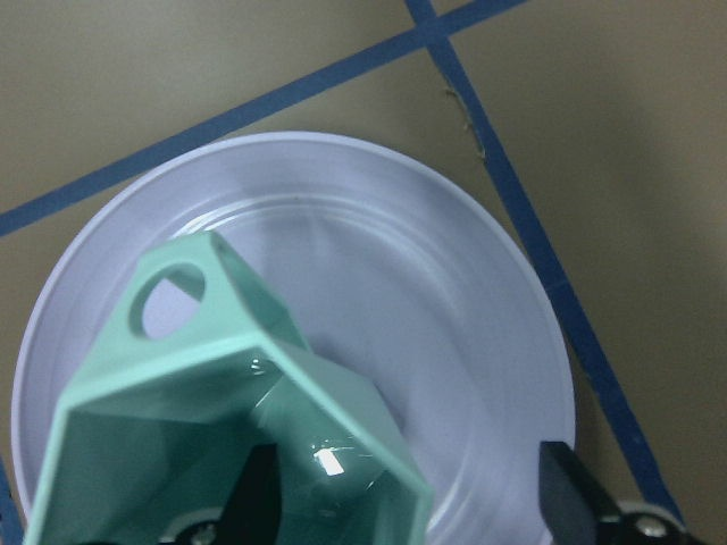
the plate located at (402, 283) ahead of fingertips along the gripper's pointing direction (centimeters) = 5
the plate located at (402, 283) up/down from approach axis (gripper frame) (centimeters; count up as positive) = 5
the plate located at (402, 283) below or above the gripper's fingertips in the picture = above
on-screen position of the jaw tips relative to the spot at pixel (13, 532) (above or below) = above
